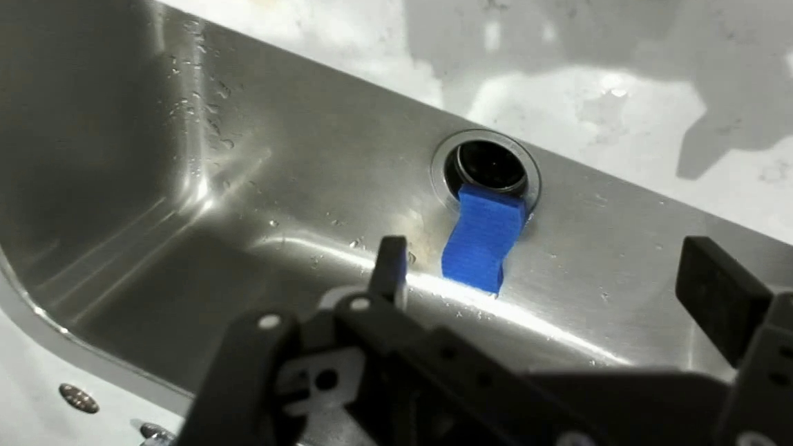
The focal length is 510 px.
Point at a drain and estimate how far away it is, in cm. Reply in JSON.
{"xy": [480, 158], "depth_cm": 50.8}
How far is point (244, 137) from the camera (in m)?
0.563
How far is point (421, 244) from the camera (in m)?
0.590
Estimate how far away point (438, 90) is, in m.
0.207
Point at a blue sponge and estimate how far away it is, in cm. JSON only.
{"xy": [489, 225], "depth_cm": 53.2}
